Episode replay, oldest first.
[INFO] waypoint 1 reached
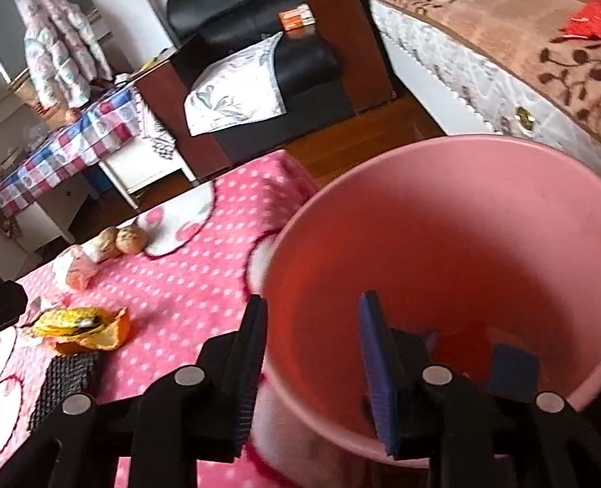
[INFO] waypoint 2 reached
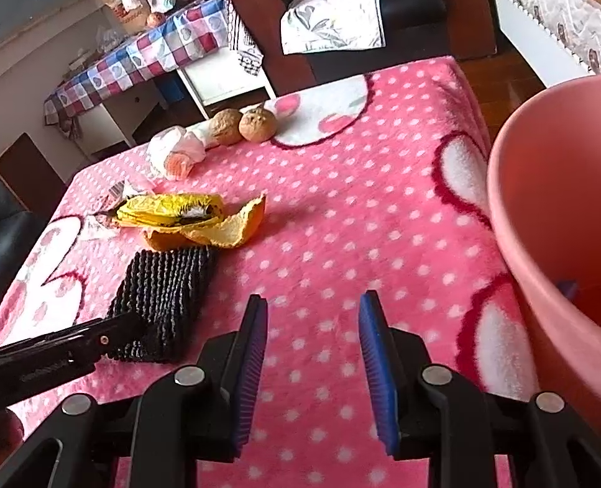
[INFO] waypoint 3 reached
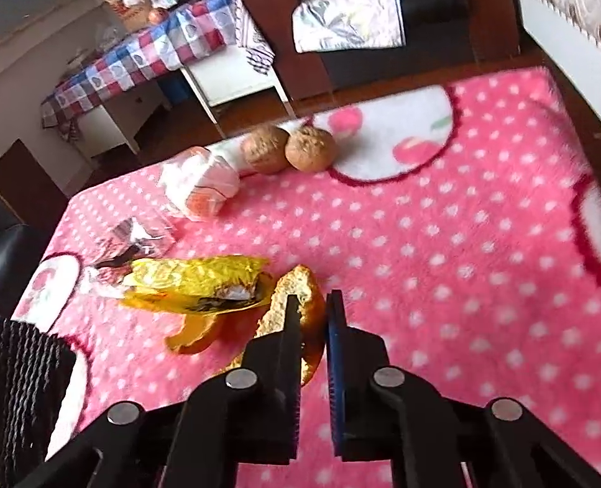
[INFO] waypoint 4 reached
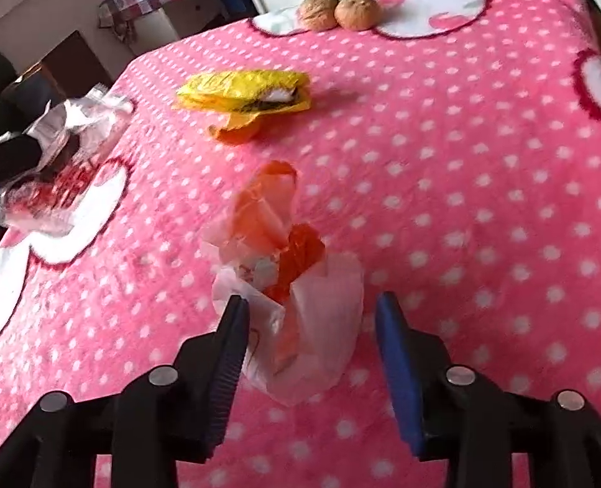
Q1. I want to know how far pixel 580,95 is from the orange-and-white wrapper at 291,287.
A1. Approximately 0.178 m.

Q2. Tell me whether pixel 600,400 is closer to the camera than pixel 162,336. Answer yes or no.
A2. Yes.

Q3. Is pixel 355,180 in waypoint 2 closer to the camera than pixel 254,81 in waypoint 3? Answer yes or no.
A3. Yes.

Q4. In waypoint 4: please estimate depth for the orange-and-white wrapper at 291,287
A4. Approximately 0.119 m.

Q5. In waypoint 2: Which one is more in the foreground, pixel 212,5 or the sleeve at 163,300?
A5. The sleeve at 163,300.

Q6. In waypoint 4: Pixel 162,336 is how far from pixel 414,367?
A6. Approximately 0.135 m.

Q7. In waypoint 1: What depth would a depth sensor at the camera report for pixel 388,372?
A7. Approximately 0.086 m.

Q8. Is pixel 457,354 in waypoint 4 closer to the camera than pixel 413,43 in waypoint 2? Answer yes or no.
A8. Yes.

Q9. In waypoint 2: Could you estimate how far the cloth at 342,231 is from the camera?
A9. Approximately 0.245 m.

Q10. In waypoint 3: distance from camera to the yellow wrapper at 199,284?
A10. Approximately 0.211 m.

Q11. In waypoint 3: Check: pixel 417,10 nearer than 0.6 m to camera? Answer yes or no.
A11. No.

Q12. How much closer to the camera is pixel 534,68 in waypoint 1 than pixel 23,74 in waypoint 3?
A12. 1.142 m.

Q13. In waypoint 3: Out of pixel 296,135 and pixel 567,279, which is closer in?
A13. Pixel 567,279.

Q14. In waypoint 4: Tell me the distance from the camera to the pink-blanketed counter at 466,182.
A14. Approximately 0.163 m.

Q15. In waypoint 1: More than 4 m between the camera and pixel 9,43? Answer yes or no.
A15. No.

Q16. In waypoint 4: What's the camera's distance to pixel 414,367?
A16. Approximately 0.084 m.

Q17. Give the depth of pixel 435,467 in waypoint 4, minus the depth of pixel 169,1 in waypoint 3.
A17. -1.250 m.

